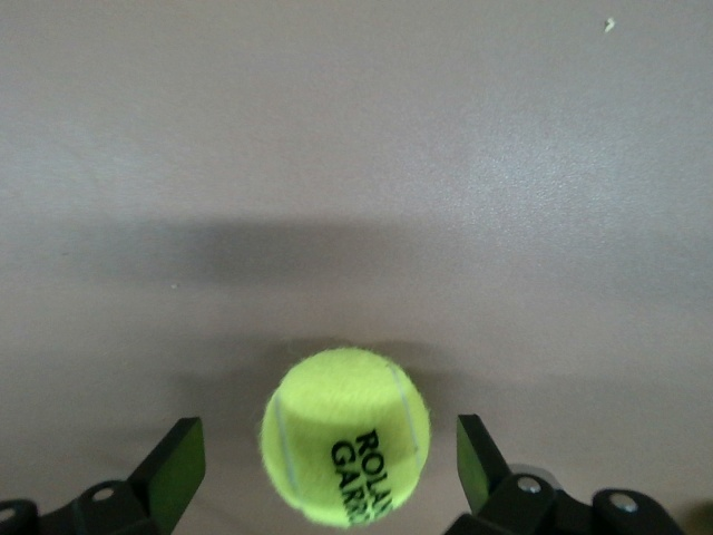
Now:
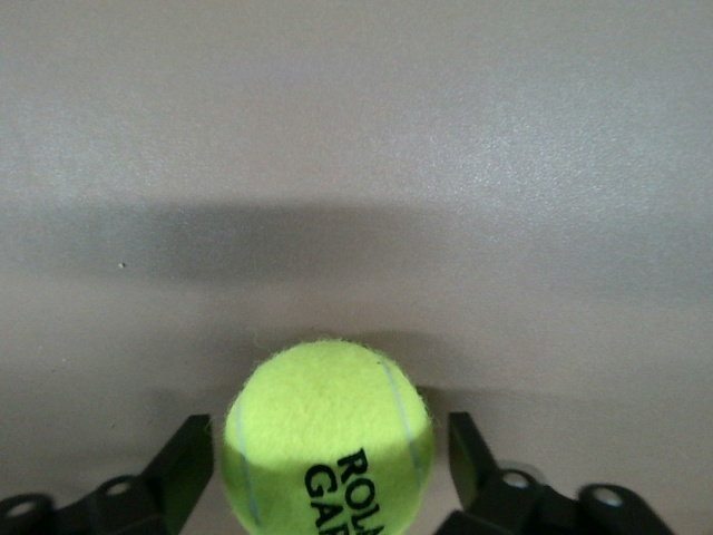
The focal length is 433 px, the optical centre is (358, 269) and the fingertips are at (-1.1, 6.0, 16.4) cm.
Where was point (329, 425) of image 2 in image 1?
[349, 412]
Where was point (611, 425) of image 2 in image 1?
[600, 415]
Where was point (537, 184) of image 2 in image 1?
[533, 196]
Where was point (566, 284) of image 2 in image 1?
[558, 288]
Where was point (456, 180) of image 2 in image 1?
[458, 195]
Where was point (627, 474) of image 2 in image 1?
[614, 460]
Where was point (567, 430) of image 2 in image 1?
[557, 420]
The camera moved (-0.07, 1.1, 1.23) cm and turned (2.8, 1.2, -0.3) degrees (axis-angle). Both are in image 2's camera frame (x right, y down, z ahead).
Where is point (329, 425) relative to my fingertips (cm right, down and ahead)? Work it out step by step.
In image 1: (349, 412)
Lens distortion: small, but there's too little parallax to triangulate reliably
Estimated depth: about 12.0 cm
Right of the camera = (x - centre x) * depth / focal length = (329 - 358) * 12.0 / 433 = -0.8 cm
Down from the camera = (y - centre y) * depth / focal length = (425 - 269) * 12.0 / 433 = 4.3 cm
From the fingertips = (right, down, depth) - fingertips = (-0.8, 4.3, 12.0) - (-1.1, 6.0, 16.4) = (0.3, -1.7, -4.4) cm
Between the fingers? no
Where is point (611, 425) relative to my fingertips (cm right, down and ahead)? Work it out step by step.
In image 1: (600, 415)
Lens distortion: small
Corrected for the turn = (600, 415) rotated by (-2.8, -1.2, 0.3) degrees = (592, 438)
Disparity in x = 592 - 611 = -19 px
Pixels from centre = 592 - 358 = 234 px
Depth = (focal length * move right - pixels from centre * move ahead) / disparity = (433 * (-0.07) - 234 * 1.23) / (-19) = (-30.31 - 287.82) / (-19) = -318.13 / (-19) = 16.7 cm
Right of the camera: about 9.9 cm
Down from the camera: about 6.1 cm
From the fingertips = (right, down, depth) - fingertips = (9.9, 6.1, 16.7) - (-1.1, 6.0, 16.4) = (11.0, 0.1, 0.3) cm
Between the fingers? no
